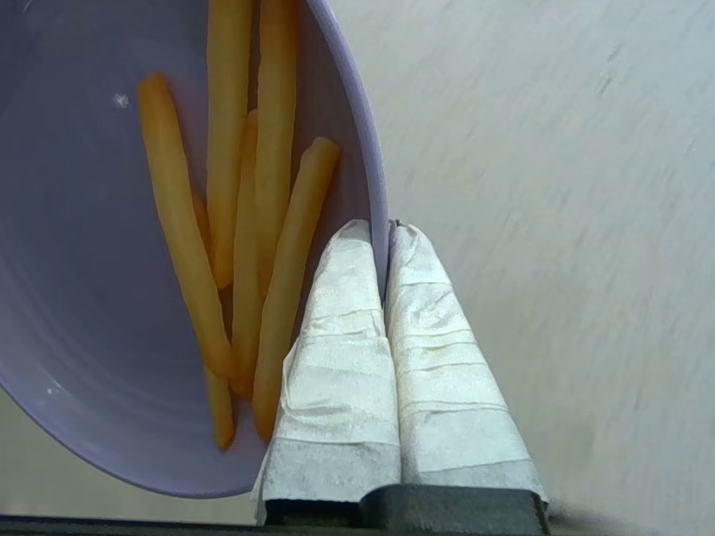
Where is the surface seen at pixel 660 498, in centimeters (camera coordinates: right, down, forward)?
(13.4, 10.2, 23.5)

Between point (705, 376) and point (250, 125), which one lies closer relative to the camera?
point (250, 125)

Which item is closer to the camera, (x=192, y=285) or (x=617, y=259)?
(x=192, y=285)

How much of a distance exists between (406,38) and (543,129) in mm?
87

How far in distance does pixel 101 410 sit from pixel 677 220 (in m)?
0.26

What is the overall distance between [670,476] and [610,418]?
33mm

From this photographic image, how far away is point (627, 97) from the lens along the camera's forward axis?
252 millimetres

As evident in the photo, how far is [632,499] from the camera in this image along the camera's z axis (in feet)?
0.78

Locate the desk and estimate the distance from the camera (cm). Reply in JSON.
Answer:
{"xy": [612, 219], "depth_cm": 25.0}

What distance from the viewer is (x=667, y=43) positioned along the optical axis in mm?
250

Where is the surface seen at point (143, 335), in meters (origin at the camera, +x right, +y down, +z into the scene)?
(-0.083, 0.026, 0.194)

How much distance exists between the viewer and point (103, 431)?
0.18m

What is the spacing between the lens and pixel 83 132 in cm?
18.5

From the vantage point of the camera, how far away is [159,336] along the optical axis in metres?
0.19

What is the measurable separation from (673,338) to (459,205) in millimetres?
115

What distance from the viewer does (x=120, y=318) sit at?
19.6cm

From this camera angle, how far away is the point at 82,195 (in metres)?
0.19
